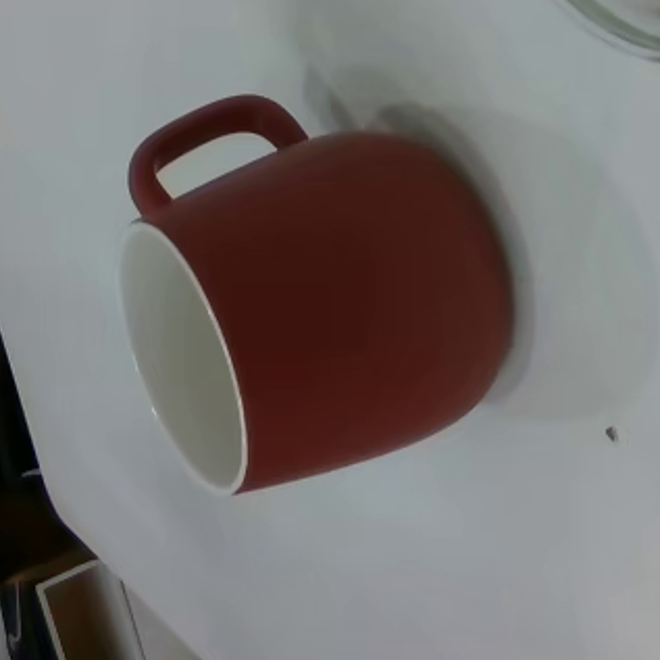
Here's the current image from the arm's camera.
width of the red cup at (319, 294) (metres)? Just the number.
0.111
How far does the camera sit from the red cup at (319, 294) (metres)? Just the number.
0.319
